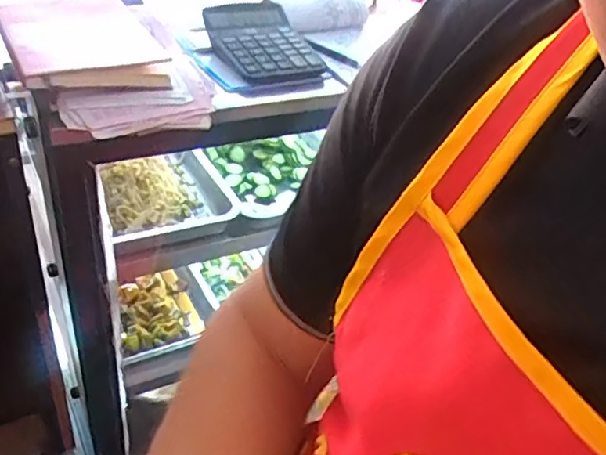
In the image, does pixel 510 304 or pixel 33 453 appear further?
pixel 33 453

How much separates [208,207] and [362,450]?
0.71 metres

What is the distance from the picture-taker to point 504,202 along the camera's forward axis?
228 millimetres

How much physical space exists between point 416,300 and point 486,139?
72 mm

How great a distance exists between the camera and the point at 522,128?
0.23 m

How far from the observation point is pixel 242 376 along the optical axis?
39.8 centimetres

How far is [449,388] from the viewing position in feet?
0.75

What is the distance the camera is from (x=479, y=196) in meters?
0.24

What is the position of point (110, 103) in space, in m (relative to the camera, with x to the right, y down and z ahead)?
(-0.190, -0.122, 0.575)

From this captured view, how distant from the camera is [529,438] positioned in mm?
204

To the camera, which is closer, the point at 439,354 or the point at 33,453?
the point at 439,354

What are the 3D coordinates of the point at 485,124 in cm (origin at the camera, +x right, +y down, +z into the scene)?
(7.3, -4.1, 23.6)

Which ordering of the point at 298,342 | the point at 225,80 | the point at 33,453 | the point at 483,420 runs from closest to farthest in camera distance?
1. the point at 483,420
2. the point at 298,342
3. the point at 225,80
4. the point at 33,453

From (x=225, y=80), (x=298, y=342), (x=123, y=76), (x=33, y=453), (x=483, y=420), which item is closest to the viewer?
(x=483, y=420)

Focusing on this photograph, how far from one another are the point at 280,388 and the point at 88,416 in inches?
28.20

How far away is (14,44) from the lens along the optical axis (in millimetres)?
752

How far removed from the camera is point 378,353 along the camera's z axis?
0.27 metres

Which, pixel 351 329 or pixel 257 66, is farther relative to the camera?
pixel 257 66

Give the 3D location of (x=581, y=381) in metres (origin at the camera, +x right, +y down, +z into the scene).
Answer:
(0.092, 0.051, 0.195)

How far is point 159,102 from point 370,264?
39.4 cm

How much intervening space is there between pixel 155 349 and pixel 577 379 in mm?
884

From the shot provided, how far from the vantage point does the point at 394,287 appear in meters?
0.27

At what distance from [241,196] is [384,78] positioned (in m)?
0.70
